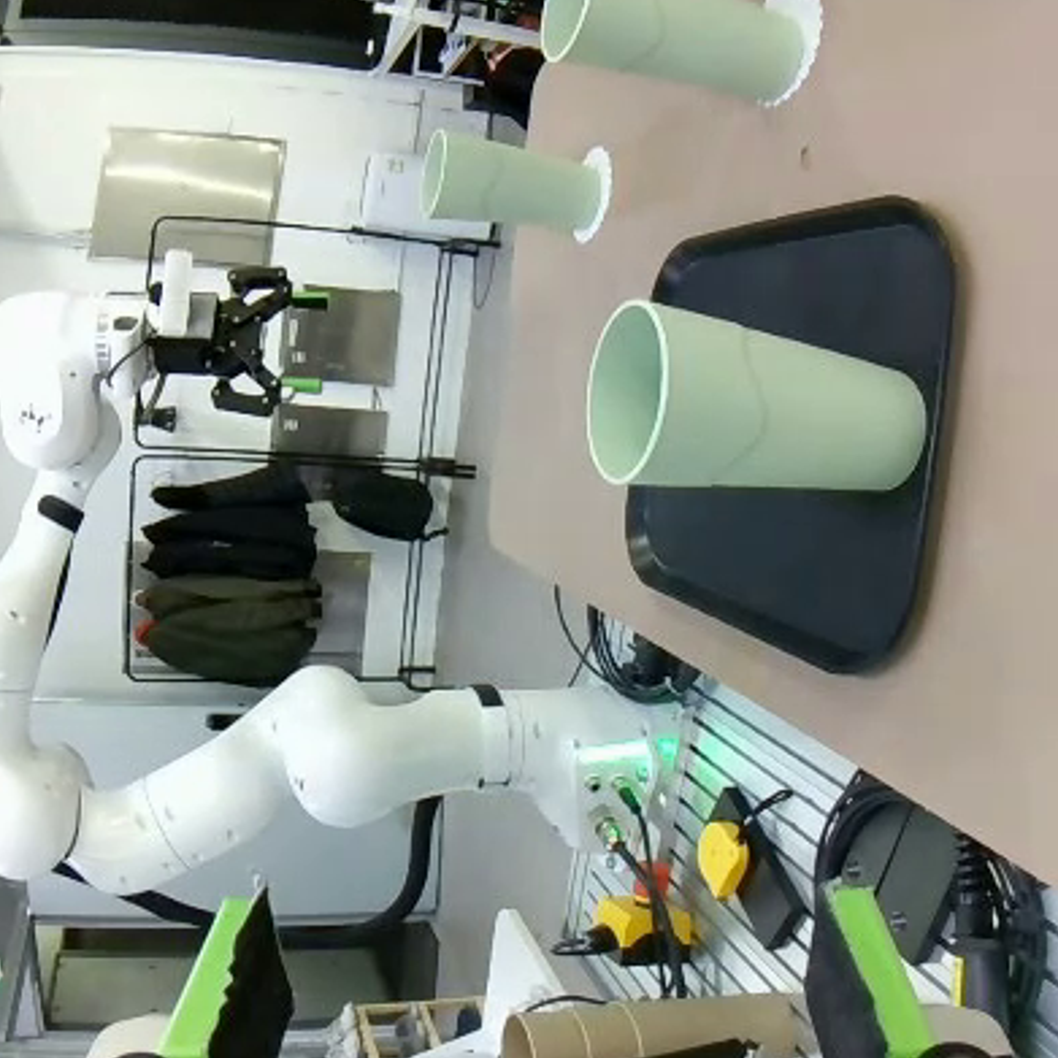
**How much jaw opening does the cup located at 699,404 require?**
Somewhere near 7.2 centimetres.

